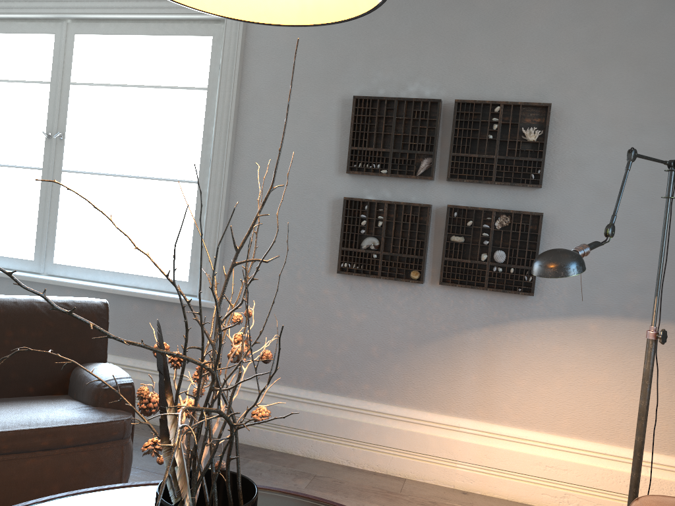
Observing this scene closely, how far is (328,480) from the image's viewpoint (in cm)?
294

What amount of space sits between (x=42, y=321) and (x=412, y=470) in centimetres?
197

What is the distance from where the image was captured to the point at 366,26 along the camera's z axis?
10.4 feet

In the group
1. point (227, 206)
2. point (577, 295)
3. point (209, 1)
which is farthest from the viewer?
point (227, 206)

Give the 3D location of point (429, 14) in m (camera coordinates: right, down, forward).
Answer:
(0.49, -1.24, 3.09)

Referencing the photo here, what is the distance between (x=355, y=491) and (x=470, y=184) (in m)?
1.64

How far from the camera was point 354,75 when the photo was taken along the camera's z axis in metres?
3.20

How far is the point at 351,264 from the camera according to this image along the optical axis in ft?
10.3

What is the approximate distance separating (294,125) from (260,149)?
241mm

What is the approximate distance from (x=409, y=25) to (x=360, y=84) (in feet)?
1.30

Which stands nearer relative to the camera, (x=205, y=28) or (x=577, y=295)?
(x=577, y=295)

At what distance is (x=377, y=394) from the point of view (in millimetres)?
3154

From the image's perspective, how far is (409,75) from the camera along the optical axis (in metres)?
3.12

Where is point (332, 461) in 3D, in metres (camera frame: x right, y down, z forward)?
(-0.03, 1.15, 3.17)

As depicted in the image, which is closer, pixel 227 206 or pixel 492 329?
pixel 492 329

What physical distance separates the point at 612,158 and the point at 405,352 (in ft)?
4.65

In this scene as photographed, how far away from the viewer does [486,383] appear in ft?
9.85

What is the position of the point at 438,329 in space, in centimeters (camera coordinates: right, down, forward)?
(53, 42, 307)

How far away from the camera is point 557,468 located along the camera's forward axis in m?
2.87

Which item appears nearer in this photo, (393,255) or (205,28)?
(393,255)

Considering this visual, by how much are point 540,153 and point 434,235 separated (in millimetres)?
666

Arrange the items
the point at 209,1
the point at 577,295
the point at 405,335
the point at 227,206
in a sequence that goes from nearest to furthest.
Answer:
the point at 209,1 < the point at 577,295 < the point at 405,335 < the point at 227,206

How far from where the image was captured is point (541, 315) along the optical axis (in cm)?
294
